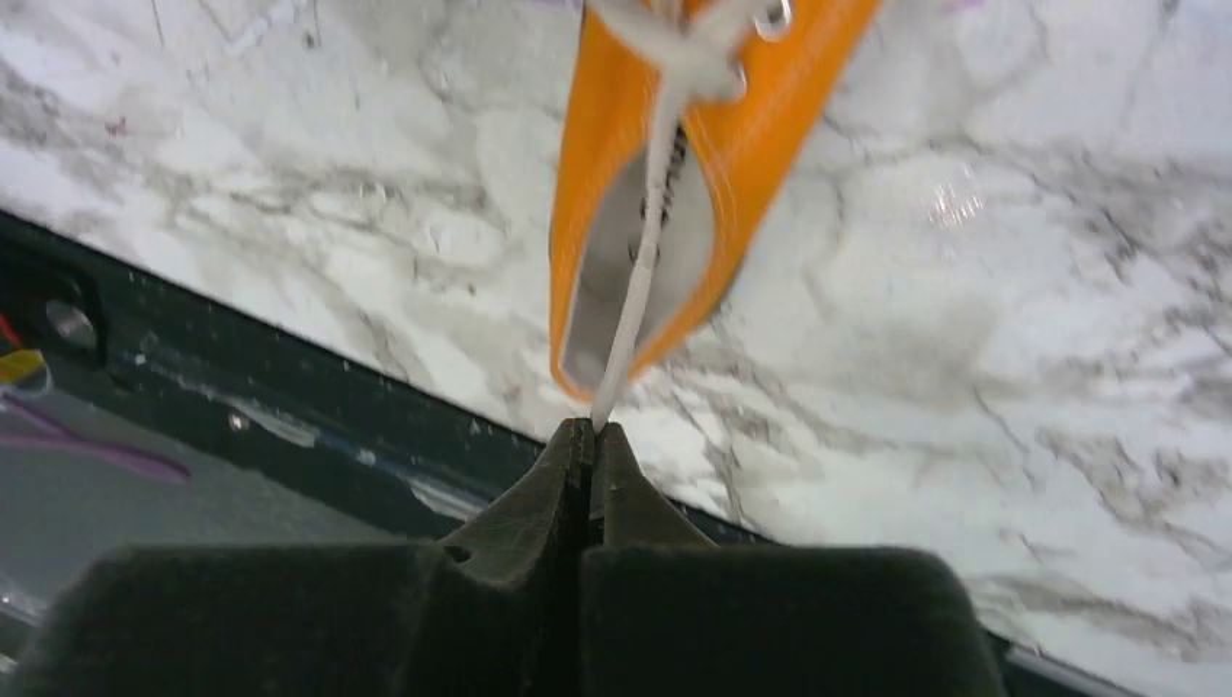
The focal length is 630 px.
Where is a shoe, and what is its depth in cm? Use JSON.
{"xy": [703, 73], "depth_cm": 13.9}
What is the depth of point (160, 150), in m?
0.274
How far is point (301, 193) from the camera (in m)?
0.268
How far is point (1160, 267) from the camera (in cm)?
19.8
